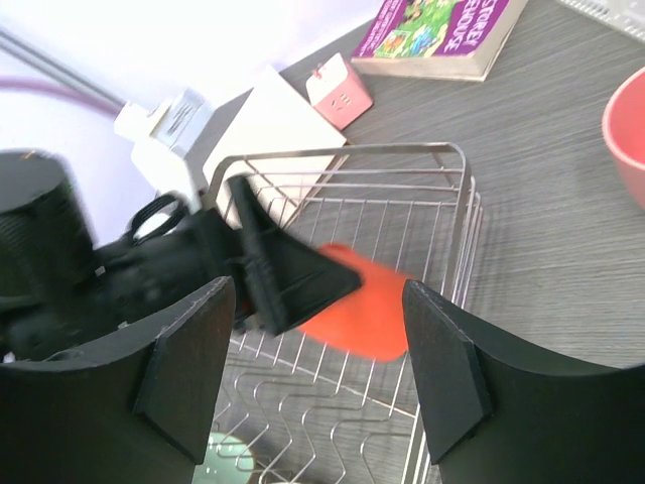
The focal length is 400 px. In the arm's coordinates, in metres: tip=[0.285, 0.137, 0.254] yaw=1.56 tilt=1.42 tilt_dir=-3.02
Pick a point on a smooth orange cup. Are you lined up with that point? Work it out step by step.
Smooth orange cup: at (623, 118)
Going straight down, the gripper lands at: (514, 375)
Error right in the image ≈ 0.120 m
Error up in the image ≈ 0.125 m
Image right, in the arm's axes = (cos(yaw), sin(yaw)) = (cos(1.56), sin(1.56)) = (0.011, 1.000)
Image up, in the arm's axes = (-sin(yaw), cos(yaw)) = (-1.000, 0.011)
Move = error right · image right + error up · image up = 0.120 · (0.011, 1.000) + 0.125 · (-1.000, 0.011) = (-0.124, 0.121) m
New position = tip + move = (0.285, 0.137) + (-0.124, 0.121) = (0.161, 0.258) m
Length of the move = √((-0.124)² + 0.121²) = 0.173 m
Lined up (within 0.02 m)? 0.173 ≥ 0.02, so no
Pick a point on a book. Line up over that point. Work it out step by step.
Book: at (439, 39)
Going straight down, the gripper lands at: (514, 375)
Error right in the image ≈ 0.010 m, ignoring height (the point only appears left of the landing spot because of the viewpoint)
Error up in the image ≈ 0.356 m
Image right, in the arm's axes = (cos(yaw), sin(yaw)) = (cos(1.56), sin(1.56)) = (0.011, 1.000)
Image up, in the arm's axes = (-sin(yaw), cos(yaw)) = (-1.000, 0.011)
Move = error right · image right + error up · image up = 0.010 · (0.011, 1.000) + 0.356 · (-1.000, 0.011) = (-0.356, 0.014) m
New position = tip + move = (0.285, 0.137) + (-0.356, 0.014) = (-0.071, 0.151) m
Length of the move = √((-0.356)² + 0.014²) = 0.356 m
Lined up already (within 0.02 m)? 0.356 ≥ 0.02, so no
